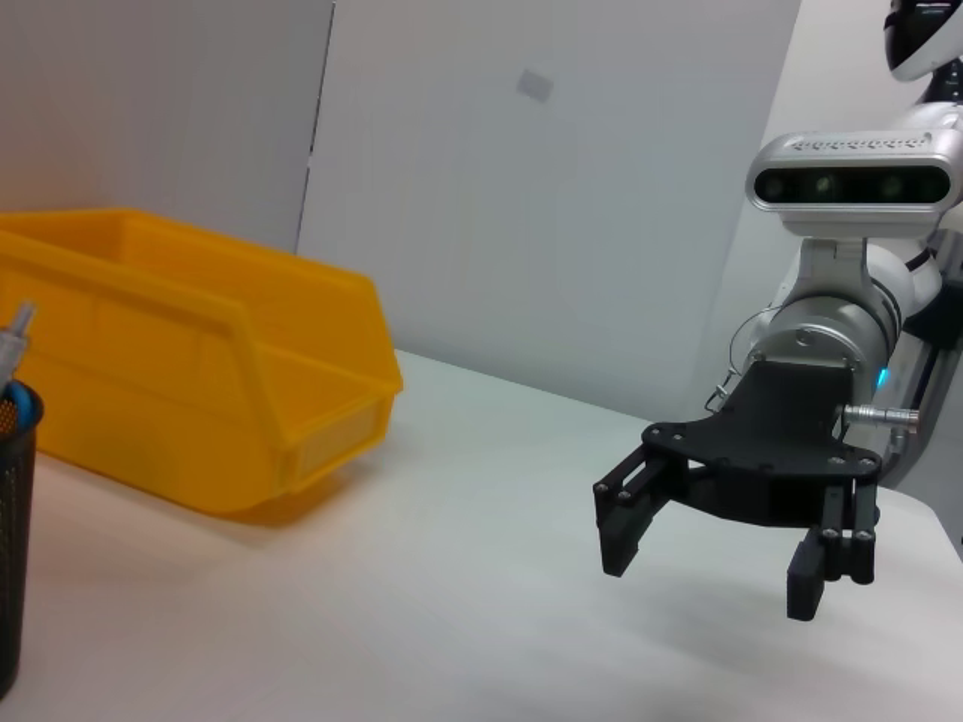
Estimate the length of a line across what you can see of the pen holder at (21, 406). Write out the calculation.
Actual span ≈ 9.7 cm
Edges: (21, 385), (21, 649)
Apparent span = 649 − 385 = 264 px
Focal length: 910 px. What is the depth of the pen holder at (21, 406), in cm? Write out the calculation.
Distance from the camera = focal length × actual span ÷ apparent span = 910 × 9.7 ÷ 264 = 33.4 cm
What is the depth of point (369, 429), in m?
0.544
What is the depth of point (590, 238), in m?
0.833
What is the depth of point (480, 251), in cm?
85.8
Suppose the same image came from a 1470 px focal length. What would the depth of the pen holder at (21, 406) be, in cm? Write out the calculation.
Distance from the camera = focal length × actual span ÷ apparent span = 1470 × 9.7 ÷ 264 = 54.0 cm
